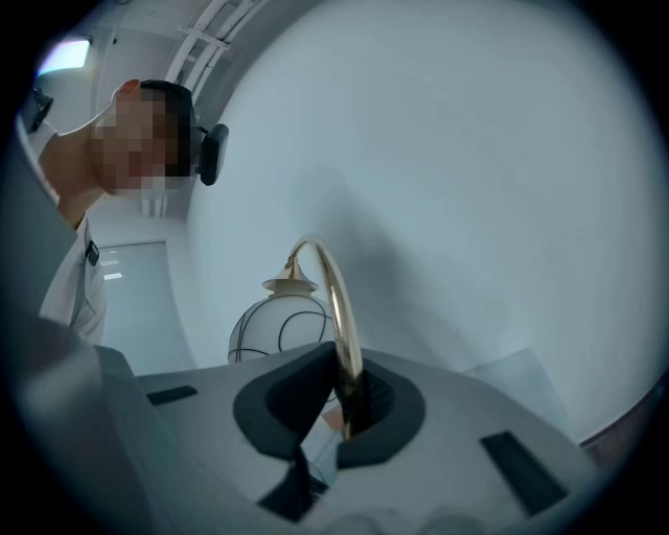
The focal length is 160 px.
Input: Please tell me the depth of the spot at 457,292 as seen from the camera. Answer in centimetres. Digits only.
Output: 26.0
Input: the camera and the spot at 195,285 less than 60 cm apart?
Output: Nope
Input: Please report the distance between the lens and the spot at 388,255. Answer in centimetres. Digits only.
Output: 32.9
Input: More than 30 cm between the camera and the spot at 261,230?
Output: Yep
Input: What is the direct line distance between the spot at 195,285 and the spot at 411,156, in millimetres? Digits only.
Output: 2031
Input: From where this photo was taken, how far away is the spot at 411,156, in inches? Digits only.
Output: 10.8
